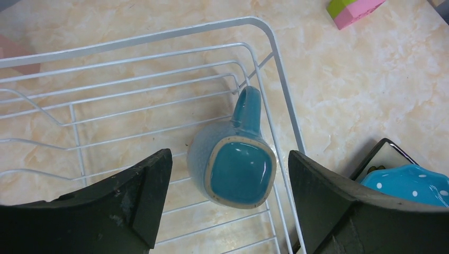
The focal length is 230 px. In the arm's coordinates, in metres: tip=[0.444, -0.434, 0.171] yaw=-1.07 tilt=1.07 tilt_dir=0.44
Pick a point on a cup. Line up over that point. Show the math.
Cup: pixel (233, 164)
Going straight down, the gripper lands at: (226, 157)
Offset right in the picture ≈ 0.005 m
Offset up in the picture ≈ -0.004 m
Picture right, in the arm's axes = (cos(yaw), sin(yaw)) = (cos(-1.07), sin(-1.07)) = (0.480, -0.877)
Picture up, in the arm's axes = (-sin(yaw), cos(yaw)) = (0.877, 0.480)
Move = offset right · picture right + offset up · picture up = 0.005 · (0.480, -0.877) + (-0.004) · (0.877, 0.480) = (-0.001, -0.006) m
New position = tip + move = (0.444, -0.434) + (-0.001, -0.006) = (0.443, -0.440) m
Distance to move = √((-0.001)² + (-0.006)²) = 0.006 m
Lined up before the move (within 0.02 m)? 0.006 < 0.02, so yes
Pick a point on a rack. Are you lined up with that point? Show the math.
Rack: pixel (159, 34)
Going straight down, the gripper lands at: (226, 157)
Offset right in the picture ≈ -0.056 m
Offset up in the picture ≈ 0.105 m
Picture right, in the arm's axes = (cos(yaw), sin(yaw)) = (cos(-1.07), sin(-1.07)) = (0.480, -0.877)
Picture up, in the arm's axes = (-sin(yaw), cos(yaw)) = (0.877, 0.480)
Move = offset right · picture right + offset up · picture up = -0.056 · (0.480, -0.877) + 0.105 · (0.877, 0.480) = (0.065, 0.100) m
New position = tip + move = (0.444, -0.434) + (0.065, 0.100) = (0.509, -0.334) m
Distance to move = √(0.065² + 0.100²) = 0.119 m
Lined up (within 0.02 m)? 0.119 ≥ 0.02, so no
